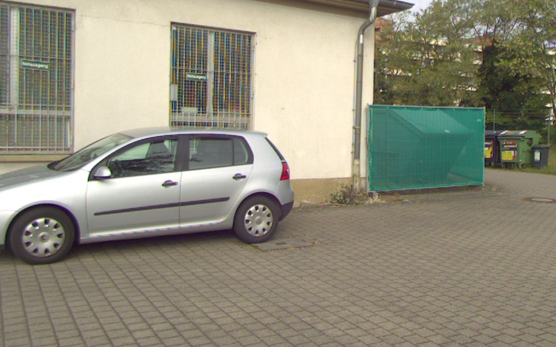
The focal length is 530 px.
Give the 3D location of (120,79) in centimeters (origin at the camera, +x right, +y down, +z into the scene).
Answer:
(-260, -150, 909)

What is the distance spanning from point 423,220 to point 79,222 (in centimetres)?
536

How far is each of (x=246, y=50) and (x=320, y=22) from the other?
174 centimetres

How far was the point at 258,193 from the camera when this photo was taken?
7.60 metres

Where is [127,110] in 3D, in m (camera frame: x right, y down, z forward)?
(-2.50, -1.03, 9.17)

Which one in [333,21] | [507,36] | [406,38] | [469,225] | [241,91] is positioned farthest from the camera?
[406,38]

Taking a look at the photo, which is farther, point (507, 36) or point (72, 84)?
point (507, 36)

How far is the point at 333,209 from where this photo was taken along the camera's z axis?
9755mm

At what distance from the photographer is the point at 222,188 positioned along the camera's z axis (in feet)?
22.9

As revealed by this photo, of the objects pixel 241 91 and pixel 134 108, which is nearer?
pixel 134 108

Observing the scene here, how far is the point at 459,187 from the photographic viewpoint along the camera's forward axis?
12.9 meters

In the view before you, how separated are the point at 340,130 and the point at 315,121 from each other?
685mm

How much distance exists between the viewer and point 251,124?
33.7 ft

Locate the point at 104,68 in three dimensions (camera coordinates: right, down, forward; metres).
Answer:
(-2.82, -1.68, 8.98)

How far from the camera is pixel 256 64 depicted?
10177mm

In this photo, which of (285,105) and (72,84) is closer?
(72,84)

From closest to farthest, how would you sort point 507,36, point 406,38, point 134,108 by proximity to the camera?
point 134,108, point 507,36, point 406,38

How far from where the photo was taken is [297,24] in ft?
34.5

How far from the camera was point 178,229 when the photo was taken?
6.77 metres

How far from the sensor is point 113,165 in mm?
6484

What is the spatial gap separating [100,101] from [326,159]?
452 cm

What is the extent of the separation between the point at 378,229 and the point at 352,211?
1.55m

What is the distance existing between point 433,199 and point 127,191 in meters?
6.80
